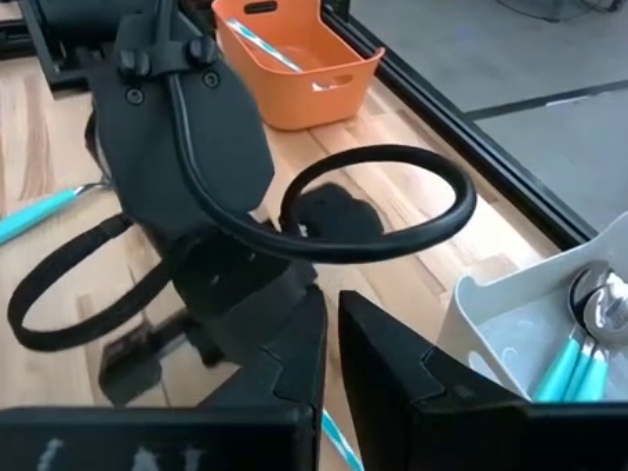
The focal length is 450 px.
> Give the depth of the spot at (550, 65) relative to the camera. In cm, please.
It's 248.9 centimetres away.
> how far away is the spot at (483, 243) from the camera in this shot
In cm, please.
41.1 centimetres or so.
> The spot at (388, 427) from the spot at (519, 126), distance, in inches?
About 89.4 inches.
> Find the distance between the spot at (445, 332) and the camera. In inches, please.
It's roughly 11.6 inches from the lens.
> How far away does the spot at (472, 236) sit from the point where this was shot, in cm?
I'd say 41.5 centimetres.
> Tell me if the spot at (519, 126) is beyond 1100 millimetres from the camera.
yep
